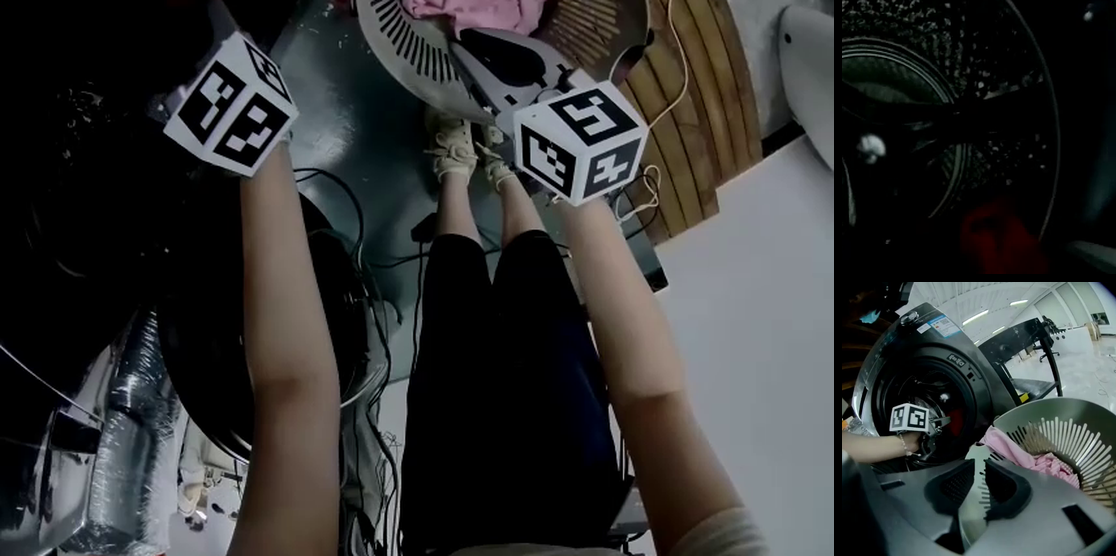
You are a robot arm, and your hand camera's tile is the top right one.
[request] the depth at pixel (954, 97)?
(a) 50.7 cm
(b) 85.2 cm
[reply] a
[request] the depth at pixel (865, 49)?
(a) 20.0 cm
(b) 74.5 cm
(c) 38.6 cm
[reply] c
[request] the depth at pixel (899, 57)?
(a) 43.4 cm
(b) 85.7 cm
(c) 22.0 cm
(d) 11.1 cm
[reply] a
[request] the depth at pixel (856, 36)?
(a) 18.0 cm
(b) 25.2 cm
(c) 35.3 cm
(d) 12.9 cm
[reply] c
